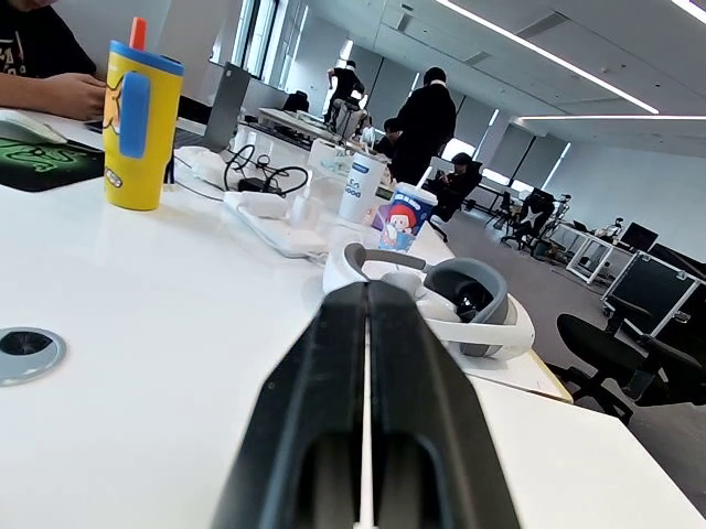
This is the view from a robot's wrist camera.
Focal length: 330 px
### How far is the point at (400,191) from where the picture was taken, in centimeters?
The depth is 68.3 cm.

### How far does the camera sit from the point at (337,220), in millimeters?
836 mm.

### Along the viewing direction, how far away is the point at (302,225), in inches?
23.6 in, roughly.

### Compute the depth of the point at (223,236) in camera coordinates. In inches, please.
It's 20.4 in away.

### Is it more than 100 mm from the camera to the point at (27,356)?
Yes.

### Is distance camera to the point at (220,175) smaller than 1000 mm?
Yes.

